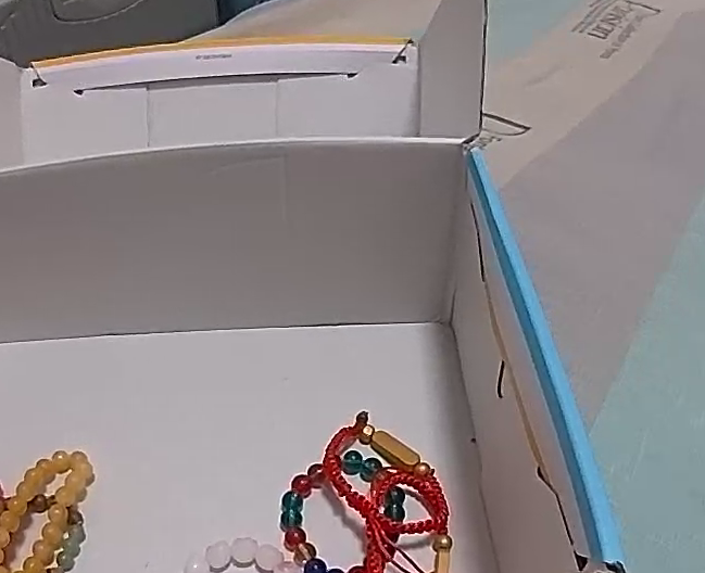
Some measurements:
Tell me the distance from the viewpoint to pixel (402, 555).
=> That's 27.3 centimeters.
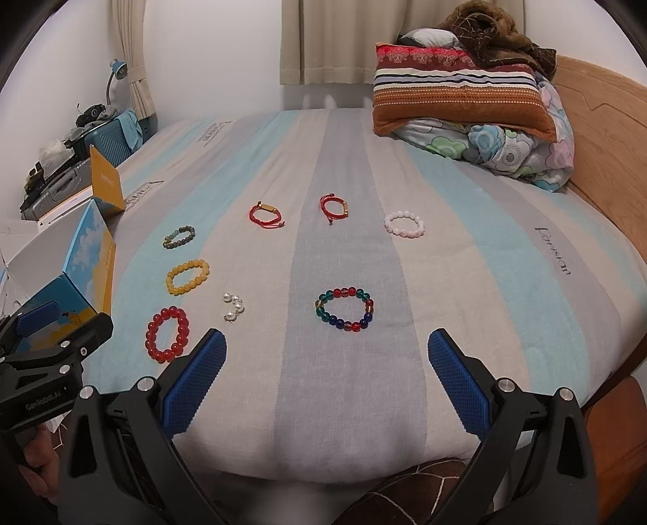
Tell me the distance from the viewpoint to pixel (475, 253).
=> That's 35.6 centimeters.
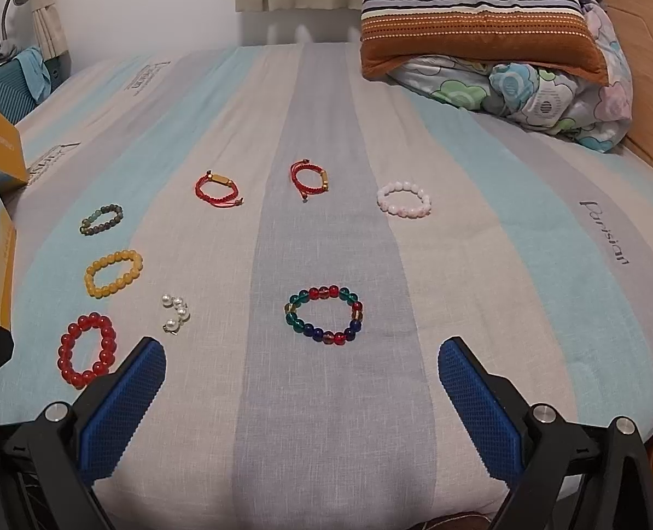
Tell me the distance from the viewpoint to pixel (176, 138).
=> That's 55.5 centimeters.
